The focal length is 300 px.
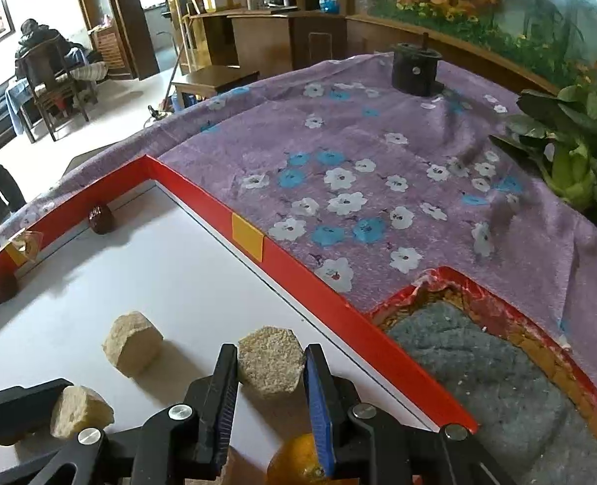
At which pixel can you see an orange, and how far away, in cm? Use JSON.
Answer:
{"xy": [302, 479], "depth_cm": 7.3}

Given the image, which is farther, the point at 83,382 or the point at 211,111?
the point at 211,111

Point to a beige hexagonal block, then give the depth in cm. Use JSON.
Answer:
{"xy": [82, 413], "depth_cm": 7.4}

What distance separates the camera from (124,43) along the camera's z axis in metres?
2.519

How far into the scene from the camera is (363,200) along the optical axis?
20.4 centimetres

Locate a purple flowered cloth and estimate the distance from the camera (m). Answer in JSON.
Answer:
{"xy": [362, 164], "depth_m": 0.234}

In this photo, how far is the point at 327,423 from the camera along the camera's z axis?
0.071 metres

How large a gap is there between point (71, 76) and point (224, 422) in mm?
3151

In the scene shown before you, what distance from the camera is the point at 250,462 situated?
0.310 ft

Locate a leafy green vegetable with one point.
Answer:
(574, 164)

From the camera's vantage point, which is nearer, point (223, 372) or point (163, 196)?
point (223, 372)

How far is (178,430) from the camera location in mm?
64

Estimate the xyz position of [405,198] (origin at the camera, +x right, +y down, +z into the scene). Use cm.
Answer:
(7.7, -3.3, 20.7)

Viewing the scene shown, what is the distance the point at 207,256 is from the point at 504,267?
18.9 cm

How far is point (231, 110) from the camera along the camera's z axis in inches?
11.81

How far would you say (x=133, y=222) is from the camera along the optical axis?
0.190 metres

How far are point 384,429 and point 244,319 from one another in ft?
0.294

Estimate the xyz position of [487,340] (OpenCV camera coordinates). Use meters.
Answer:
(0.098, 0.046, 0.127)

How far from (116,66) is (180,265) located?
4.142 meters

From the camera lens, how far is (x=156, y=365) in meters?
0.121

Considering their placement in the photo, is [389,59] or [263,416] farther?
[389,59]
